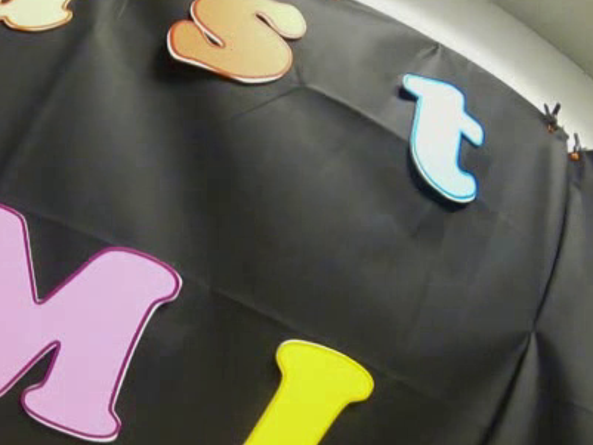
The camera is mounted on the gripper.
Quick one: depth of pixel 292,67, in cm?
78.4 cm.
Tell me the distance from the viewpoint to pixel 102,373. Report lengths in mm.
Roughly 626 mm.
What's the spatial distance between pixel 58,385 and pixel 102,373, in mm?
It comes to 73 mm.
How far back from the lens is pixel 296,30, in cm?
It's about 82.2 cm away.
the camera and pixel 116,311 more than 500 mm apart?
yes
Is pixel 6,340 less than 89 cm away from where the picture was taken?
yes
